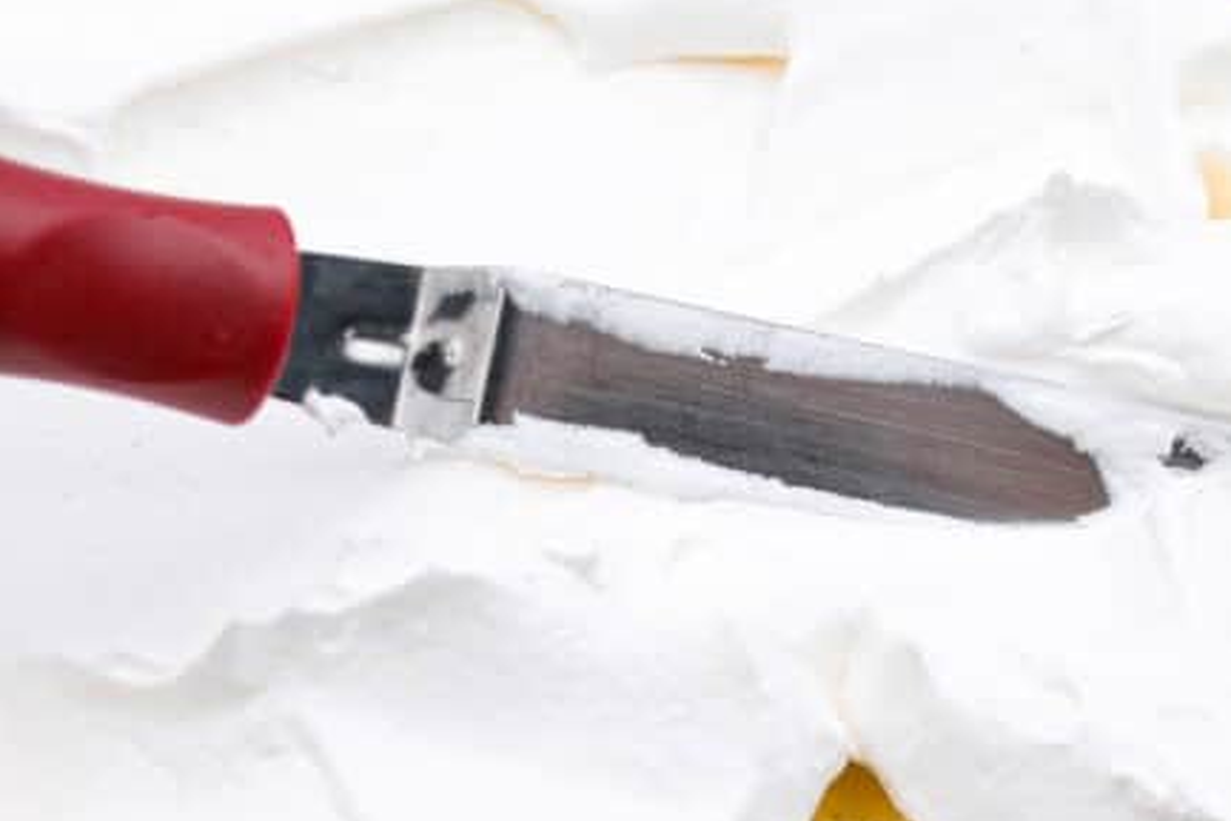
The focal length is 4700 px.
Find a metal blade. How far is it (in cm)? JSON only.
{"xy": [682, 389], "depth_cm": 53.7}
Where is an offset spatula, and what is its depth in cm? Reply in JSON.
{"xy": [263, 306], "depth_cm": 50.4}
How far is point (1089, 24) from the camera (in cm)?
57.5
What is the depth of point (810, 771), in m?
0.530
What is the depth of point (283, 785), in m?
0.526
